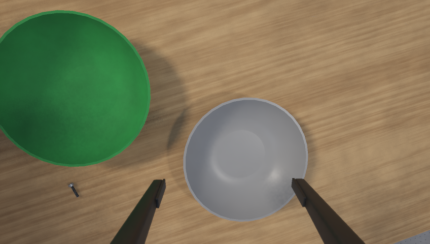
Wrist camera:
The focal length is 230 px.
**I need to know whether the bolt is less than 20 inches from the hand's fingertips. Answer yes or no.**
yes

